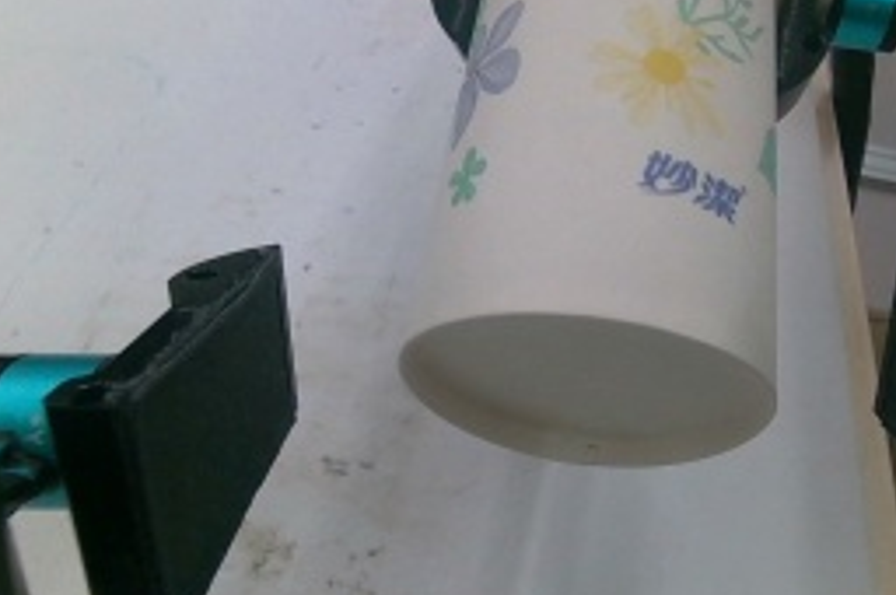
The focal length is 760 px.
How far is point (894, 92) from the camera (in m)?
1.245
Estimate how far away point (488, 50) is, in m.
0.115
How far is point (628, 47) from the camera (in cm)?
10.4
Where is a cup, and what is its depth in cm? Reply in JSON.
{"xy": [600, 155], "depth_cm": 9.7}
